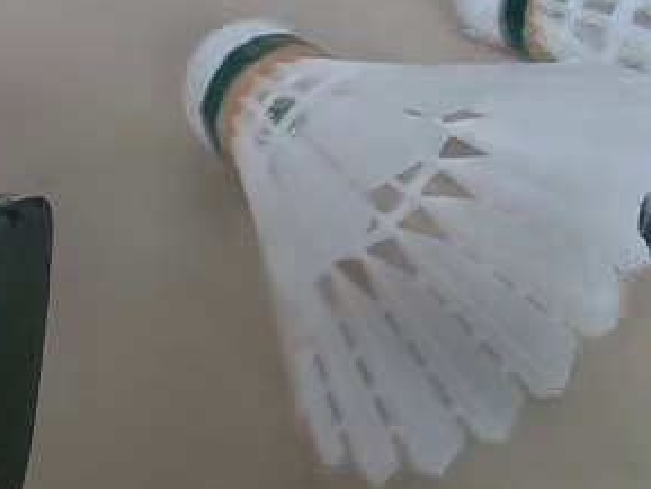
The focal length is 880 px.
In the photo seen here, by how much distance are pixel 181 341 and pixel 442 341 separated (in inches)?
1.45

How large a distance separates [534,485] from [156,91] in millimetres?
91

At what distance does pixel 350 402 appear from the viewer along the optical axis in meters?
0.118

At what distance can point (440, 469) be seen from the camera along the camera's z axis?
0.386 feet

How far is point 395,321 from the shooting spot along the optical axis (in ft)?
0.394

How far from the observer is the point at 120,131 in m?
0.150

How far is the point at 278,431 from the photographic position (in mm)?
122

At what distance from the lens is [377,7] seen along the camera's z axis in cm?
17.8

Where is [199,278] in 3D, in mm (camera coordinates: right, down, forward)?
(-19, 5, 135)

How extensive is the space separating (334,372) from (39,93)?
3.04 inches

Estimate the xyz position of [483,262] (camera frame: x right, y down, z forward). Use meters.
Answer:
(0.021, 0.002, 0.122)

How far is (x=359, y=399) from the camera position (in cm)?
11.8

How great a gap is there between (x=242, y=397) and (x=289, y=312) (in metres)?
0.014

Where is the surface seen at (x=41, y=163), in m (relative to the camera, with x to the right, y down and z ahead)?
(-0.048, -0.014, 0.144)

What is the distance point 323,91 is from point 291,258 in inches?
1.02

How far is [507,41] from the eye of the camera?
0.172 meters

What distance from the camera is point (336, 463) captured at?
12.0 cm
